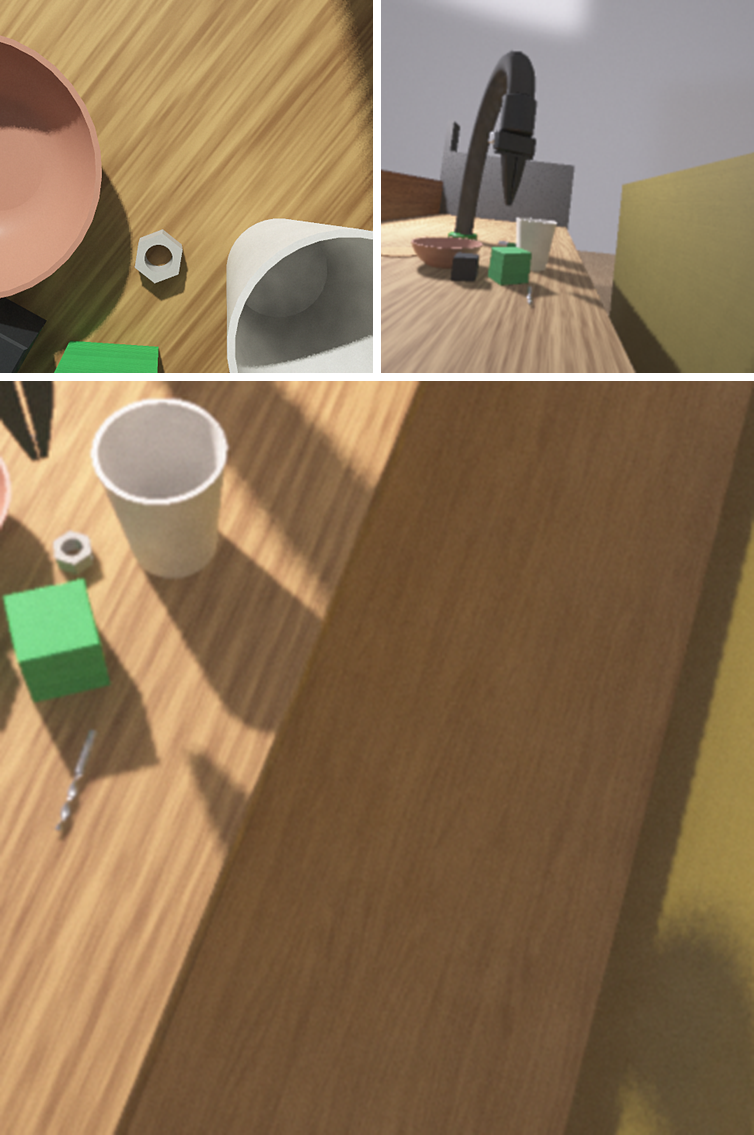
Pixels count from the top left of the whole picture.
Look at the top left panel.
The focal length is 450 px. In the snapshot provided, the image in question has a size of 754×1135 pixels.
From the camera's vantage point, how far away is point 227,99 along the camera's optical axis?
0.266 metres

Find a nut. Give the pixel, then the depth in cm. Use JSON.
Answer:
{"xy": [152, 269], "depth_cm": 26.3}

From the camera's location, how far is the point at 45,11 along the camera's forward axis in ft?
0.841

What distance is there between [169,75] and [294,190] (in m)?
0.101

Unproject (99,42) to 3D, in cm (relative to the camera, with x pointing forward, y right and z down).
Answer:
(25.9, -5.0, -8.4)

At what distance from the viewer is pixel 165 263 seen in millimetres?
273

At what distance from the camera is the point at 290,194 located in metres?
0.273

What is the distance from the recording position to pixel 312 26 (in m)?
0.264

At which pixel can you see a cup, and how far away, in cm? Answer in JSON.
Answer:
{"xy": [337, 303], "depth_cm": 25.7}

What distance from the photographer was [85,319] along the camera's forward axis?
27.4cm

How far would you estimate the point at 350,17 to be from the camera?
0.264m

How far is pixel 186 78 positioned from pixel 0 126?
0.113 metres

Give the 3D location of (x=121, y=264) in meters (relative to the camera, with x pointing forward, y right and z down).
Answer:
(0.272, -0.040, 0.048)

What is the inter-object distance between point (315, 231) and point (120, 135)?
0.135m

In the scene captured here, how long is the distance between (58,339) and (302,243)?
0.178m

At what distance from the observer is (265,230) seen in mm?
227
